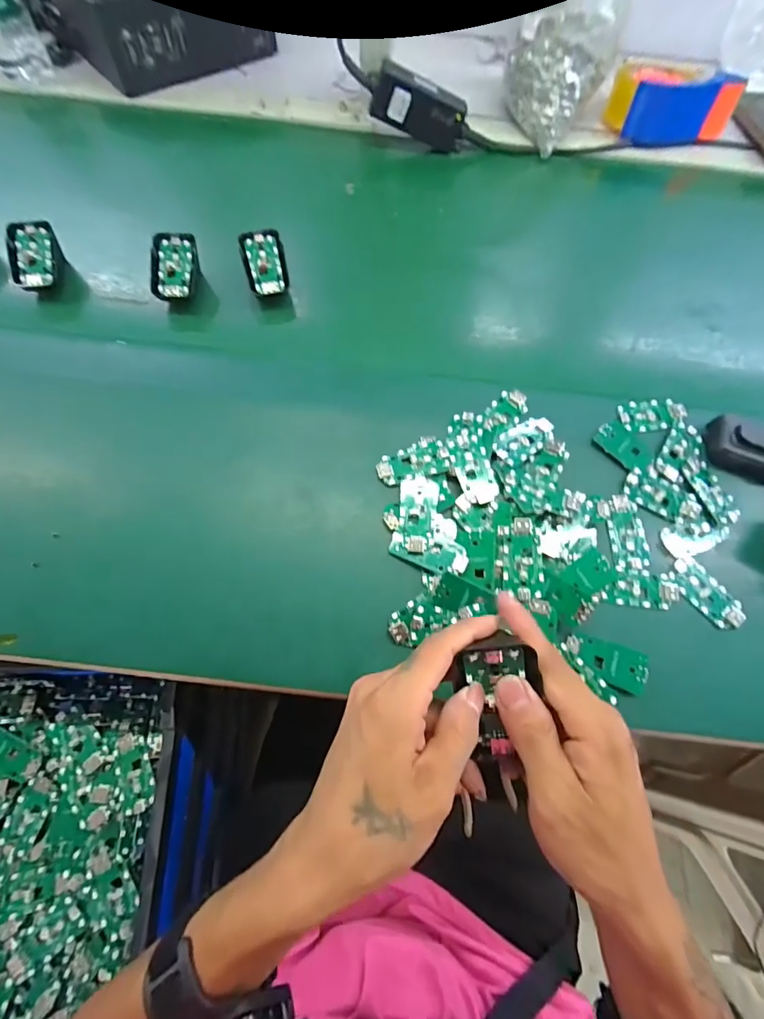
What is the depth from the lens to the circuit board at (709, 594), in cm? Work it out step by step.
Edges: (673, 563), (740, 627)
True size across the line of sight ≈ 7.7 cm
Size in pixels = √((740 - 673)² + (627 - 563)²) = 93 px
Focal length ≈ 460 px
Distance = focal length · true size / size in pixels = 460 · 7.7 / 93 = 38.1 cm
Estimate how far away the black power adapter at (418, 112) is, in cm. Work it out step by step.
Edges: (373, 87), (462, 137)
True size across the line of sight ≈ 12.5 cm
Size in pixels = √((462 - 373)² + (137 - 87)²) = 102 px
Distance = focal length · true size / size in pixels = 460 · 12.5 / 102 = 56.4 cm
